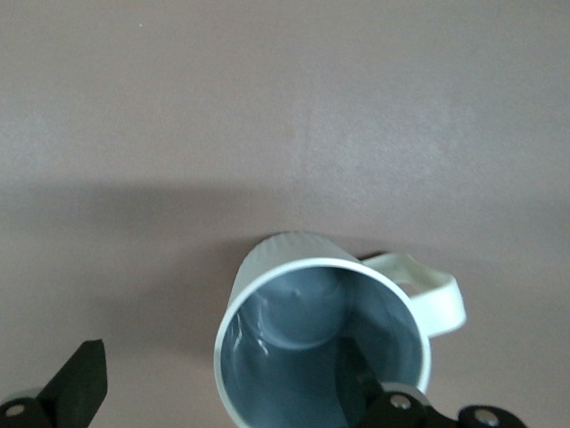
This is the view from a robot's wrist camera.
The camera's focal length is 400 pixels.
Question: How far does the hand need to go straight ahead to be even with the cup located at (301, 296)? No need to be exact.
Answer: Along the tool axis, the cup located at (301, 296) sits beyond the tool tip by 64 mm.

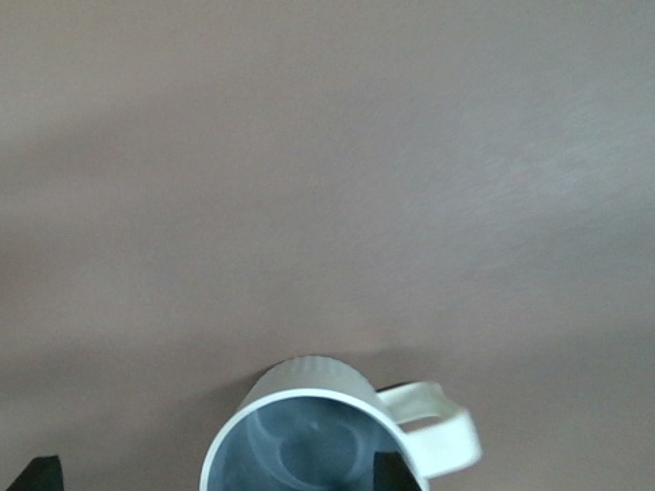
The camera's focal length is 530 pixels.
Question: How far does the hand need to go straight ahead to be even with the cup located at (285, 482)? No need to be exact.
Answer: Along the tool axis, the cup located at (285, 482) sits beyond the tool tip by 97 mm.

